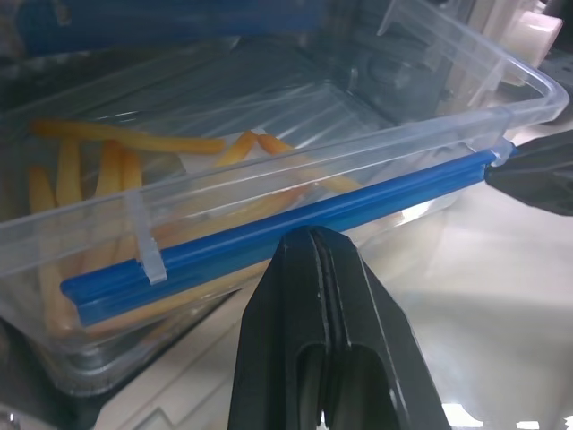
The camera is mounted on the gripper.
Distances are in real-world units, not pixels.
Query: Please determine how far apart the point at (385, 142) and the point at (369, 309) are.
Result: 6.1 centimetres
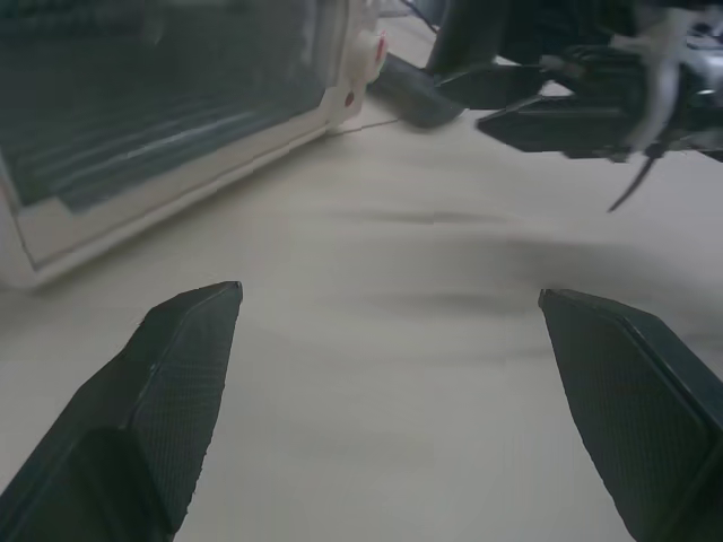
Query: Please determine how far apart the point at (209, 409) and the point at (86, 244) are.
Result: 17.6 centimetres
